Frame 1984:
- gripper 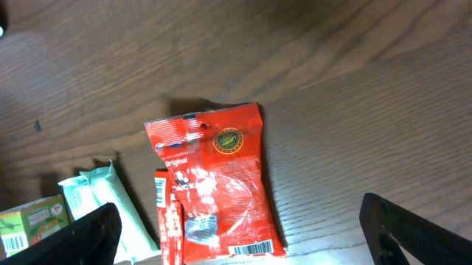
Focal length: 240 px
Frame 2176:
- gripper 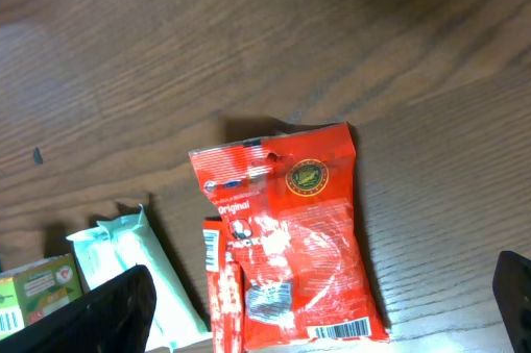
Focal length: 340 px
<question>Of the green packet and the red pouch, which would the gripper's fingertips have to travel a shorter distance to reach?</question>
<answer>The red pouch.</answer>
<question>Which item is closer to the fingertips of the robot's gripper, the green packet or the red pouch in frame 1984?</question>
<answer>The red pouch.</answer>
